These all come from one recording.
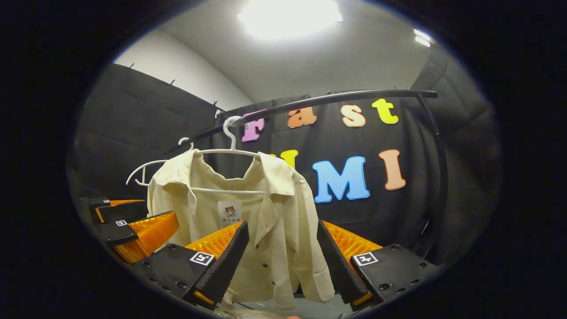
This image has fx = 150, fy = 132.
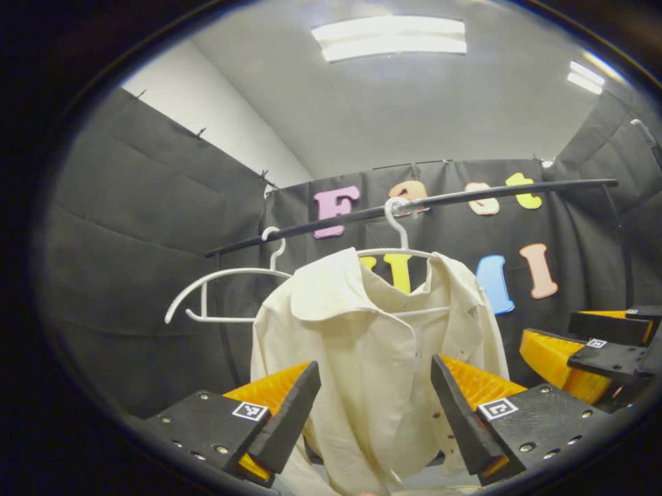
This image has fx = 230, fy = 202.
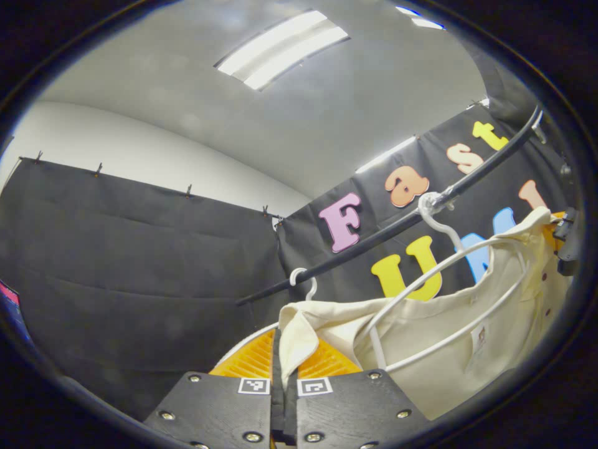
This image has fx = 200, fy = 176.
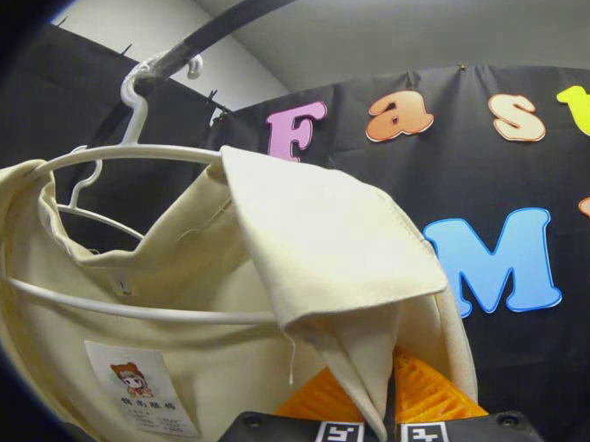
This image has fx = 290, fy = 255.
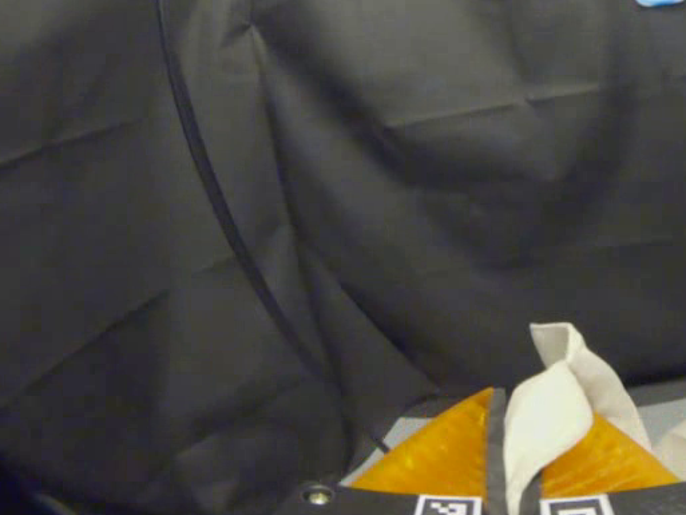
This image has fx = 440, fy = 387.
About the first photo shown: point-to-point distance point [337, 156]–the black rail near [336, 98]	27.9 in
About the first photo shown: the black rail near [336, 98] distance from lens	9.0 in
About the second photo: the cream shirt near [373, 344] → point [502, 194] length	12.8 in
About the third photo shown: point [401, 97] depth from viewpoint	60.2 in
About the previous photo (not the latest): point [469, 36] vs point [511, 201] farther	point [469, 36]
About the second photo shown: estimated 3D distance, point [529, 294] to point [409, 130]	79.5 in
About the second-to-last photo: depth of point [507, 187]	22.5 in
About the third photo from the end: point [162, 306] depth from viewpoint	23.5 in
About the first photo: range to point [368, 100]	37.1 in
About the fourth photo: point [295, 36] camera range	69.3 in
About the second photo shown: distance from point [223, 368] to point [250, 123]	77.1 in
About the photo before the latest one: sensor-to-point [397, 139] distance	31.5 in
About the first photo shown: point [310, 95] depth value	45.0 in
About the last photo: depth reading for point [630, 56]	21.4 in
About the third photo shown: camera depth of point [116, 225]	24.3 in
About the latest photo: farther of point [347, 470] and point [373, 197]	point [347, 470]
